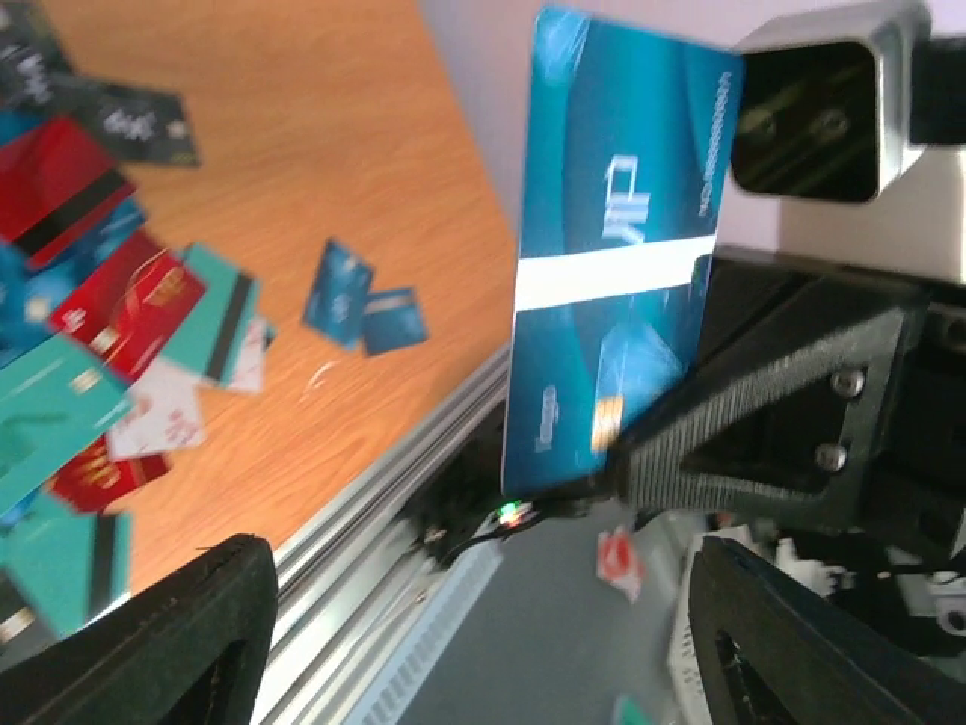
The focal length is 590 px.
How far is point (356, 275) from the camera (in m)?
0.505
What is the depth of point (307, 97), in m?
0.502
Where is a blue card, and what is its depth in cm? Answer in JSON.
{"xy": [394, 325], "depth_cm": 52.9}
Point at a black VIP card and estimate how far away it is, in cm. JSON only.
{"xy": [142, 124], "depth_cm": 37.8}
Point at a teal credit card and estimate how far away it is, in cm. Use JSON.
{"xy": [62, 401], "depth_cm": 30.4}
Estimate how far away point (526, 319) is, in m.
0.107
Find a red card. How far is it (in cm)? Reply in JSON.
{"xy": [129, 308], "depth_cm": 34.0}
